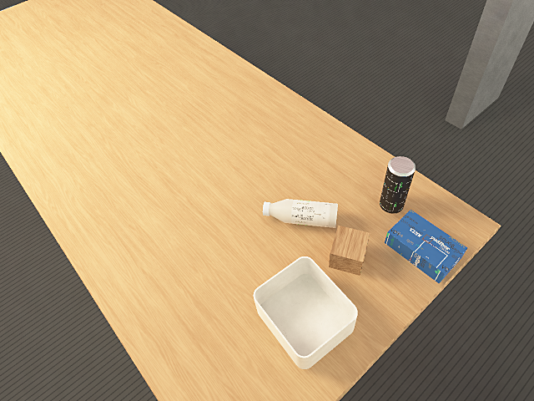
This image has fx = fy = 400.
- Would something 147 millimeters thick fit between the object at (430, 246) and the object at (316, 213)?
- No.
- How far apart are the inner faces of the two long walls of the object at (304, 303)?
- 125 millimeters.
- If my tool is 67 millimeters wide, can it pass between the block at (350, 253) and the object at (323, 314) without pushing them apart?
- No.
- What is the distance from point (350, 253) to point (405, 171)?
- 191 millimeters.
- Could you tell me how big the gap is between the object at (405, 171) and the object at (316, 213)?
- 96 millimeters.
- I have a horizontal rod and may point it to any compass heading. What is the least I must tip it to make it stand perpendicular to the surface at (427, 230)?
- 90 deg.
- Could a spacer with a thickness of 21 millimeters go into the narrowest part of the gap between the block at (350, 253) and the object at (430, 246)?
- Yes.
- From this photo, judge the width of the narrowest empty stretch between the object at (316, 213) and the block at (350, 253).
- 18 millimeters.
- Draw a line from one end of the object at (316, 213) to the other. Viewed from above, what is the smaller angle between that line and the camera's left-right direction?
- 11 deg.
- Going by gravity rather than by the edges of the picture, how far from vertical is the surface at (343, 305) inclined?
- 1 deg.
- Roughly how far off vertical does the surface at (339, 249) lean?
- 90 deg.
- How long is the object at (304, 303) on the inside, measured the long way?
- 145 millimeters.
